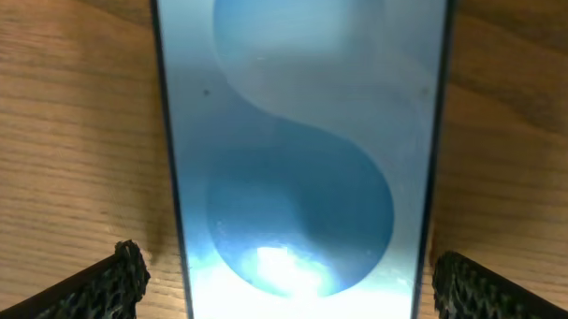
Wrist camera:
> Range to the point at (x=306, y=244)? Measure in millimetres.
91 millimetres.
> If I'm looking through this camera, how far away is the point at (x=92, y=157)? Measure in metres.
0.096 metres.
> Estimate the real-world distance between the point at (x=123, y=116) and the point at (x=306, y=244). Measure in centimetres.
6.7 centimetres.
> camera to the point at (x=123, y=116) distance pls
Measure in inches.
3.6 inches.
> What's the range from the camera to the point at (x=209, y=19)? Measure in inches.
3.1 inches.
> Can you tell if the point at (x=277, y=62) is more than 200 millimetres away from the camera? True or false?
False.
